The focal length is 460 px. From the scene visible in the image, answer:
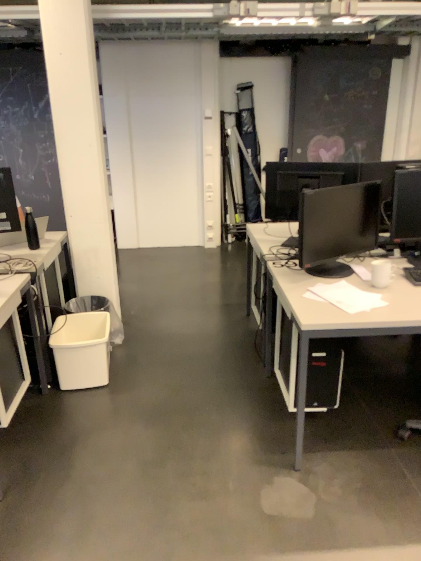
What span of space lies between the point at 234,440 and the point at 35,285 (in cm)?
136

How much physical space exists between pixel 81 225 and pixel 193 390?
135 centimetres

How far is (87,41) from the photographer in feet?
9.20

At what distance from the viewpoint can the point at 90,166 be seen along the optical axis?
3021mm

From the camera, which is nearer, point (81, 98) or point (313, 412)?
point (313, 412)

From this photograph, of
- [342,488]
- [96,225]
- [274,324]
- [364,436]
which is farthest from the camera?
[96,225]

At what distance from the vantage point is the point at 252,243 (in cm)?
320

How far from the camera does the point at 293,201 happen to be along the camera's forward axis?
279 cm

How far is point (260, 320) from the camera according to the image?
2.93 m

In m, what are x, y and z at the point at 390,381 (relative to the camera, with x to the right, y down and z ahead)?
(1.05, 0.62, 2.70)

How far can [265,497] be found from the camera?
1.93 metres

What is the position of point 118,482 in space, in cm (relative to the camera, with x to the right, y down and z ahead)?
(-40, 91, 202)

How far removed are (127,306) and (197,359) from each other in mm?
1052

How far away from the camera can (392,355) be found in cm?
291

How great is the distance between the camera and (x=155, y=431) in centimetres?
234

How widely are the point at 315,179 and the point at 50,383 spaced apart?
6.40ft

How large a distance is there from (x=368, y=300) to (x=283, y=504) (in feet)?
3.01

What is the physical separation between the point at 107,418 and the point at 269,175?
5.64 feet

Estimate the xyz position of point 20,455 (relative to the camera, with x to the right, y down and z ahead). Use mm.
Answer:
(-885, 846, 2164)

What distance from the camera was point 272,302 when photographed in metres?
2.60

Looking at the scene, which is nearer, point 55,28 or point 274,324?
point 274,324

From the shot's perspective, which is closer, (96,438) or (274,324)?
(96,438)

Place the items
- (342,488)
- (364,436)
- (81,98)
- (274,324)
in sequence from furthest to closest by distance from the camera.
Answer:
(81,98) → (274,324) → (364,436) → (342,488)
